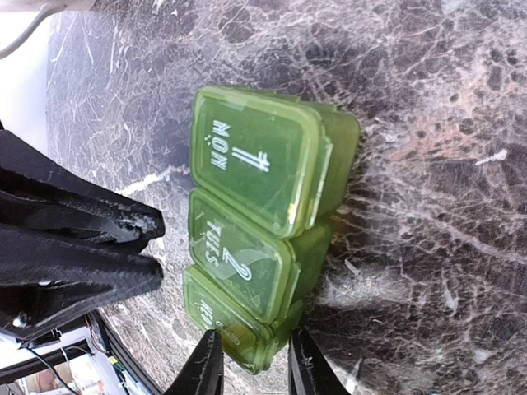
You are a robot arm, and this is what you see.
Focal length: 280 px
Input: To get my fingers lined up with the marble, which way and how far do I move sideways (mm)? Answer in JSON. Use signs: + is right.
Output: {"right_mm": 45}
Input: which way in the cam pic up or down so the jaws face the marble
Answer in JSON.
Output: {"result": "up"}
